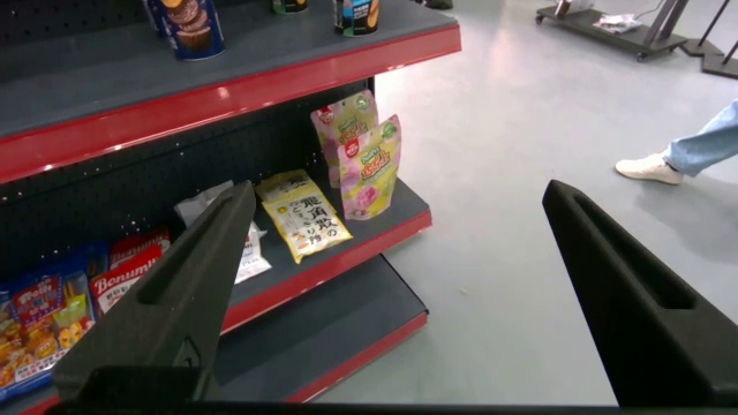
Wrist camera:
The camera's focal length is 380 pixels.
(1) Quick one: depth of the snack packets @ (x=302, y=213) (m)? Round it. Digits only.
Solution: 0.84
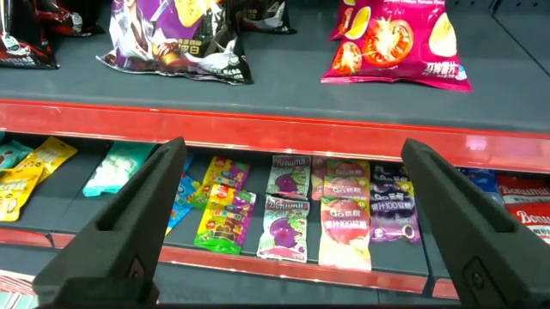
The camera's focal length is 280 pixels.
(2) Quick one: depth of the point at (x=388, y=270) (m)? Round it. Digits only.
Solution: 0.59
